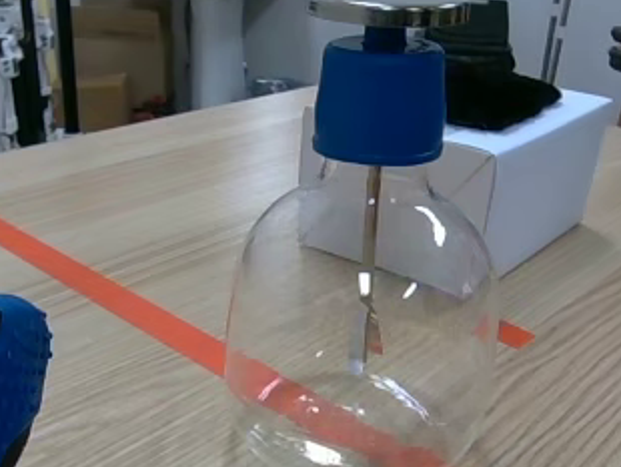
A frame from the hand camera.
Point <149, 1> farther than point <237, 147> by? Answer in a sentence.
=> The range offset of point <149, 1> beyond point <237, 147> is 201 centimetres.
From the camera, how far is point <601, 409>? Answer in a sentence.
=> Point <601, 409> has a depth from the camera of 32 centimetres.
What distance separates point <579, 217> from the camera? Answer in a sentence.
=> The depth of point <579, 217> is 51 centimetres.
